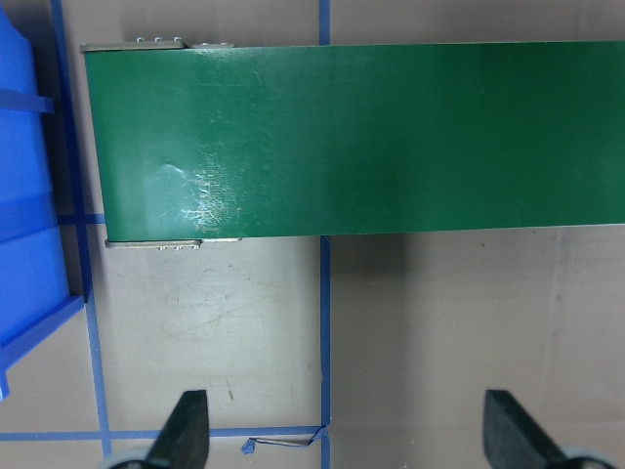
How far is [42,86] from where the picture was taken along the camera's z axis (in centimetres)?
41.6

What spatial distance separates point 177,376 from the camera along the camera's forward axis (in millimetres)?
481

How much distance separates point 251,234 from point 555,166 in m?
0.260

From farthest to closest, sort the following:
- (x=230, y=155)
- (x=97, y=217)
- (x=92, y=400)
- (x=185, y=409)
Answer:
(x=92, y=400) > (x=97, y=217) > (x=230, y=155) > (x=185, y=409)

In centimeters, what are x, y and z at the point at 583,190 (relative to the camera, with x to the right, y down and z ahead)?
(22.7, -3.9, 38.2)

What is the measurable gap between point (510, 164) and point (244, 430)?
1.250ft

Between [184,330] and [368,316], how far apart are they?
192mm

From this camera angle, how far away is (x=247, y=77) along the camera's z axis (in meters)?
0.356

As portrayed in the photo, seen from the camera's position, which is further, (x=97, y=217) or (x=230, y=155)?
(x=97, y=217)

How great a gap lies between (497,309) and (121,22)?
460mm

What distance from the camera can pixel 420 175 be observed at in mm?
375

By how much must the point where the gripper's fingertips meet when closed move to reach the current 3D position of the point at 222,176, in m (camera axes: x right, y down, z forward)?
(-0.088, -0.107, 0.210)

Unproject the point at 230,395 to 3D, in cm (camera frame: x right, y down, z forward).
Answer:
(-9.0, 17.1, 48.7)

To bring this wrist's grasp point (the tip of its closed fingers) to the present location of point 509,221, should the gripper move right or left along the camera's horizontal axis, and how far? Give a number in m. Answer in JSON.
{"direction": "right", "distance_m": 0.153}

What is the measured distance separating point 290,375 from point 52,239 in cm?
27.1

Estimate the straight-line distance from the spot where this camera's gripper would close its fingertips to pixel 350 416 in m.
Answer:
0.366

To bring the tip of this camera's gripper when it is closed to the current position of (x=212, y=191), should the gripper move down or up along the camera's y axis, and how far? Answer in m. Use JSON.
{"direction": "up", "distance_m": 0.094}

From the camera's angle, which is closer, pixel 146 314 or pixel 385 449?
pixel 146 314

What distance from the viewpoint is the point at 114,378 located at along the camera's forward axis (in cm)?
47.9

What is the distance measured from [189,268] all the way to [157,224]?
90mm

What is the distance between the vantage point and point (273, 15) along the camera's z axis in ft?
1.345

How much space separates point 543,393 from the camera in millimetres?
499

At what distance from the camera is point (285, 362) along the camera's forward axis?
0.481 m

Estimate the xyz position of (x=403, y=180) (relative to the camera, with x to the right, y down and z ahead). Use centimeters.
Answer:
(7.4, -4.7, 37.6)

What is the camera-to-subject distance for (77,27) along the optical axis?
40.7 cm

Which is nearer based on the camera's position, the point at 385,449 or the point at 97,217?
the point at 97,217

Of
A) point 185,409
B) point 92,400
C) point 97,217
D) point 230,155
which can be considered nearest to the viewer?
point 185,409
